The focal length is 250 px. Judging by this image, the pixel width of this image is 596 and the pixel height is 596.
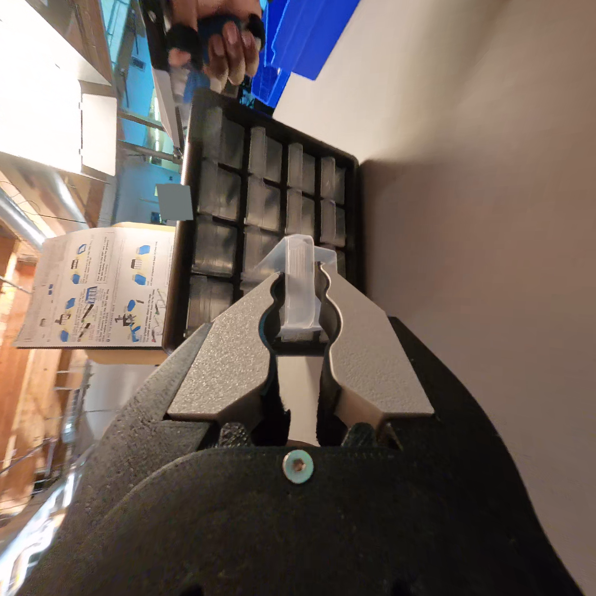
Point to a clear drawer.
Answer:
(298, 283)

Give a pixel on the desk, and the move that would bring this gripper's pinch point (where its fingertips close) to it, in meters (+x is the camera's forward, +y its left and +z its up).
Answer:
[467,193], offset (0.059, -0.143, 0.072)

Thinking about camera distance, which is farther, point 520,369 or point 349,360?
point 520,369

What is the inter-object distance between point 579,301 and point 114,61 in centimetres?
763.2

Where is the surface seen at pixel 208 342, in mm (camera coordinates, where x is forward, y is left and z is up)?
(86, 31, -15)

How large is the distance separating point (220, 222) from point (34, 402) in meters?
7.11

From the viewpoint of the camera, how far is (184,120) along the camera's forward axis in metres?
0.28

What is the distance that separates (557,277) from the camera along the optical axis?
156 mm

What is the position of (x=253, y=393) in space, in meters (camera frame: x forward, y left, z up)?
(0.069, 0.012, -0.026)

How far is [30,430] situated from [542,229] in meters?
7.31

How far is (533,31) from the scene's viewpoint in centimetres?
18.2

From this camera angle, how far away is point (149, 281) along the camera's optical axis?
1.947 ft

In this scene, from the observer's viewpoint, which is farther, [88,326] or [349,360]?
[88,326]

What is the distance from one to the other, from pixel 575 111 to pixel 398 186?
0.453ft

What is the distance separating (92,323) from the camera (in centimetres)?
55.6

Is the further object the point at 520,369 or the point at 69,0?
the point at 69,0

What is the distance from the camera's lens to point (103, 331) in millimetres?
553

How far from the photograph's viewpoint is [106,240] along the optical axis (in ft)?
1.96

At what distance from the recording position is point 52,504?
175.48 inches
